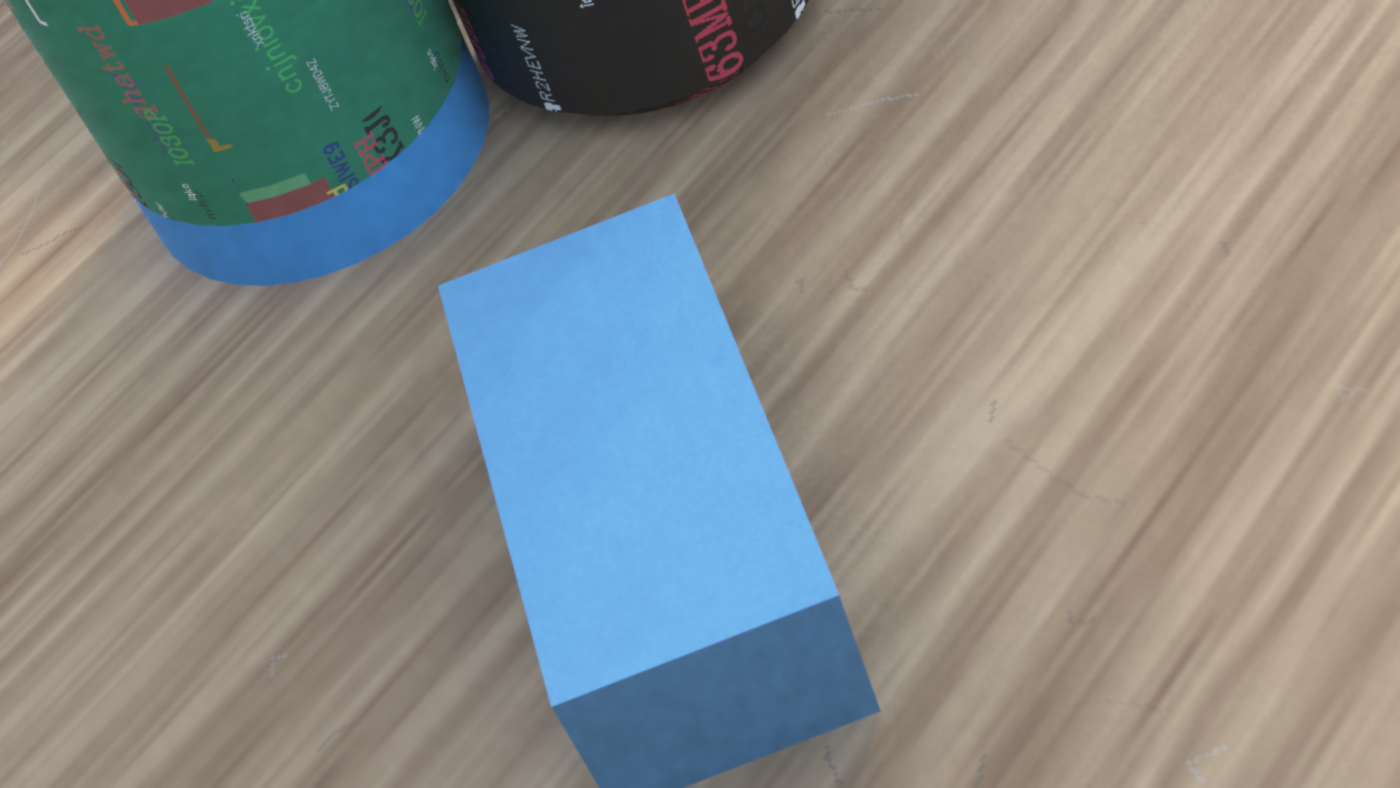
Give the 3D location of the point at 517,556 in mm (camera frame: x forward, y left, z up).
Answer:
(257, 23, -21)

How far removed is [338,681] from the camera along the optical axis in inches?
11.26

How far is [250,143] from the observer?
12.57 inches

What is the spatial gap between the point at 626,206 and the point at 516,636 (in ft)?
0.28

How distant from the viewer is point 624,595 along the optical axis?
0.815 feet

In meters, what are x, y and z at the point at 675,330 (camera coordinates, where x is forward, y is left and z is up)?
(0.275, 0.003, 0.009)

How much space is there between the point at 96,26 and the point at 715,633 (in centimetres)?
13.9

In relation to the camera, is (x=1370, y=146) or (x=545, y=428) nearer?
(x=545, y=428)

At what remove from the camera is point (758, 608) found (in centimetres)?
24.2

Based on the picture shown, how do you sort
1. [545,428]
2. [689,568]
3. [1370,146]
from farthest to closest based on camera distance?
[1370,146]
[545,428]
[689,568]

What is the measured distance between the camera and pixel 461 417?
0.31 m

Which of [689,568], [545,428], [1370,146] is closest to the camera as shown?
[689,568]

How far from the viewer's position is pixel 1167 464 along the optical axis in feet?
0.90

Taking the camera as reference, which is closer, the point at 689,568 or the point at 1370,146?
the point at 689,568

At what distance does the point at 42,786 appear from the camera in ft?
0.94

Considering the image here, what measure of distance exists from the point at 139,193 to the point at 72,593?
0.07 meters

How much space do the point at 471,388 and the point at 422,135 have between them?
7.4 centimetres

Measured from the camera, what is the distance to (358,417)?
0.32 meters

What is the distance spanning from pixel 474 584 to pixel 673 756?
5.0 cm

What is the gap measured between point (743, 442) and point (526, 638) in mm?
47

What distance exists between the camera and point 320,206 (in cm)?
33.2

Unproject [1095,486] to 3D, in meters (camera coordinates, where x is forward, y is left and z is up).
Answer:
(0.274, -0.054, -0.013)
